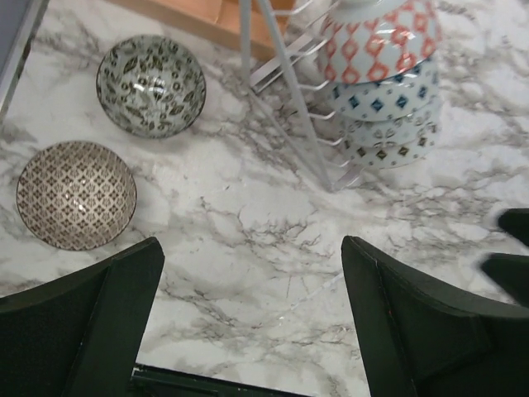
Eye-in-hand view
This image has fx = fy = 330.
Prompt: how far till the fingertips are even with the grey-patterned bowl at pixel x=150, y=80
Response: 11.6 inches

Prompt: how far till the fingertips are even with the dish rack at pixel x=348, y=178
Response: 9.5 inches

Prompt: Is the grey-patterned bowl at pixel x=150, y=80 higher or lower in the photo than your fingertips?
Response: higher

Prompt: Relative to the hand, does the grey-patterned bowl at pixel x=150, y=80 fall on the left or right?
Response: left

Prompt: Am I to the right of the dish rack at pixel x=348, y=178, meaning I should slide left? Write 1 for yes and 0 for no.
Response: 0

